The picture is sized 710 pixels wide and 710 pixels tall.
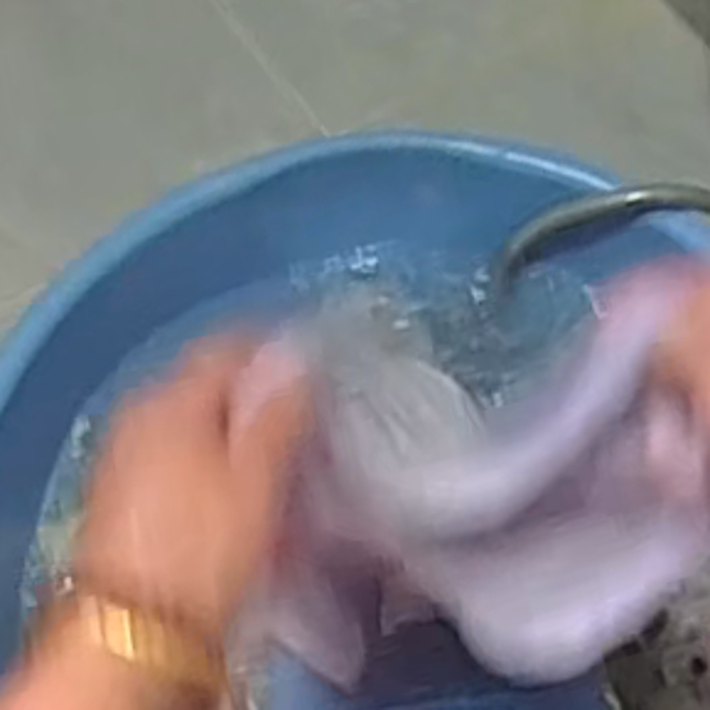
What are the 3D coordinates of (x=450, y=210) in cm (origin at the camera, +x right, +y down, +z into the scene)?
(6.1, -9.2, 91.2)

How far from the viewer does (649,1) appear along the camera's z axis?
1112 millimetres

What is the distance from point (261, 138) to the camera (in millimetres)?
1073

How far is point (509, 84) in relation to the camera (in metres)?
1.12

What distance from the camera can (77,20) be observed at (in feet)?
3.72

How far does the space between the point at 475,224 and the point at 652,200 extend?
118mm

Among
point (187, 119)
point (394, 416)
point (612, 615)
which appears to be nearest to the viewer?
point (612, 615)

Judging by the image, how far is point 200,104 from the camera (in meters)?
1.10

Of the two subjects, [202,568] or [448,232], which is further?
[448,232]

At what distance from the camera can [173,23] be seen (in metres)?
1.12

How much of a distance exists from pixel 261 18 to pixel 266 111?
0.08 m

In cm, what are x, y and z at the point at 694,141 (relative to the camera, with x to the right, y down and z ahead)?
(25.7, -16.2, 108.4)

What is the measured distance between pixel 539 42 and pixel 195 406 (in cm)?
78.6

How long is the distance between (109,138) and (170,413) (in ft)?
2.40

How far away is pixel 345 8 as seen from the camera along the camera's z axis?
3.667 ft

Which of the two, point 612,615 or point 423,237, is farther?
point 423,237

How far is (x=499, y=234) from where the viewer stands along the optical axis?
0.90m

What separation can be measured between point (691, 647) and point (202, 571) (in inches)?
19.17

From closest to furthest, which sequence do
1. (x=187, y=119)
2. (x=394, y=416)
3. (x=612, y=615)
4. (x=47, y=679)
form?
(x=47, y=679), (x=612, y=615), (x=394, y=416), (x=187, y=119)

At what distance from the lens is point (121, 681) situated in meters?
0.35

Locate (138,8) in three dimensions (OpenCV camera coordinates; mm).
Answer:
(-170, -272, 1128)

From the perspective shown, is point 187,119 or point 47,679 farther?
point 187,119
